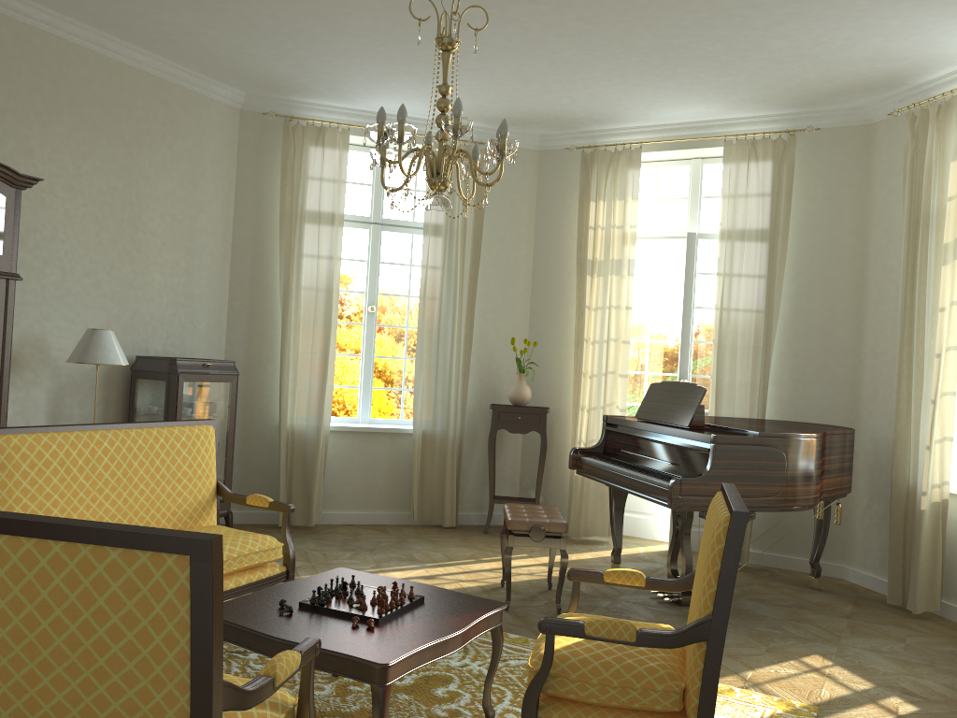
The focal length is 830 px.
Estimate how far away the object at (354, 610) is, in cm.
329.7
